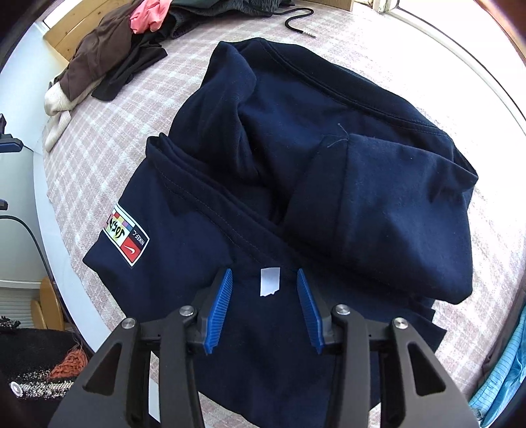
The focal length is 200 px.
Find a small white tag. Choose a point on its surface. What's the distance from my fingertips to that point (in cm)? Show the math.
Where the fingertips would meet: at (265, 278), depth ≈ 12.9 cm
Small white tag: at (270, 281), depth ≈ 11.6 cm
Forward = object depth − fingertip depth = 11.6 − 12.9 = -1.3 cm
Right of the fingertips ≈ 0.2 cm
Down from the fingertips ≈ -0.2 cm
Distance = √(forward² + right² + down²) = √((-1.3)² + 0.2² + (-0.2)²) = 1.3 cm
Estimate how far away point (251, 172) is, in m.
0.112
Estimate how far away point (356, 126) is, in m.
0.107
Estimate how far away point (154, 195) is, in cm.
13.4
